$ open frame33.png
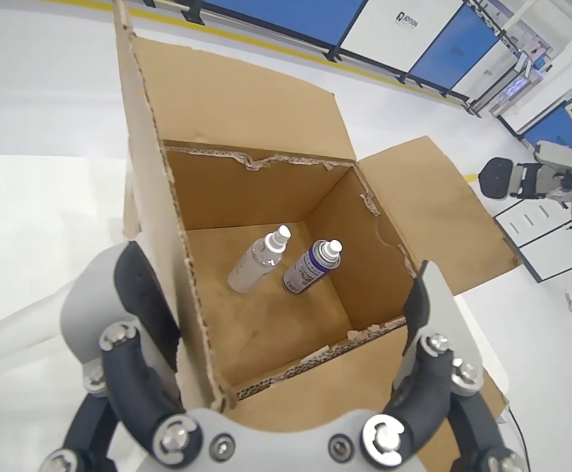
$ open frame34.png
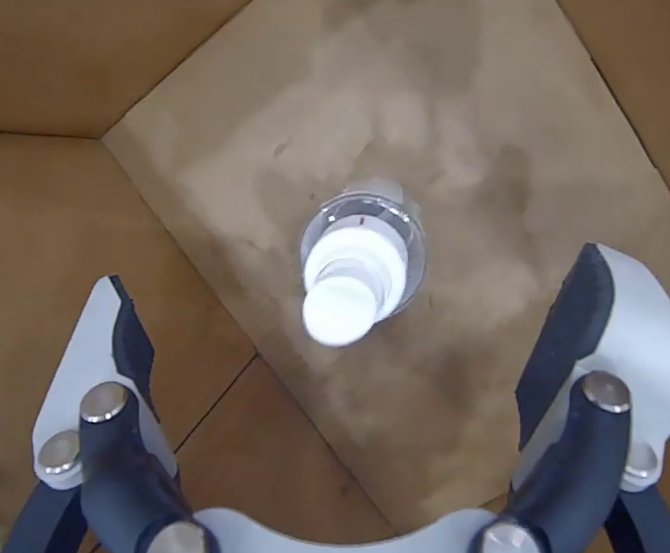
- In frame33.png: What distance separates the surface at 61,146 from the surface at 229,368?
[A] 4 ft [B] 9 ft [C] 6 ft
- A
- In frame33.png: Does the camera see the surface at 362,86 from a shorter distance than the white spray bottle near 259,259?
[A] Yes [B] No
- B
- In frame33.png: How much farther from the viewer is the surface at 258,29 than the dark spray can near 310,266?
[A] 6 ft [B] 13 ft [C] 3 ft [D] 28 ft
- A
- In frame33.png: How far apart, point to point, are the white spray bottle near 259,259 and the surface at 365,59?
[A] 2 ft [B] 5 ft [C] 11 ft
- C
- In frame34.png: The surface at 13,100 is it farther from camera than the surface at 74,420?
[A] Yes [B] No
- A
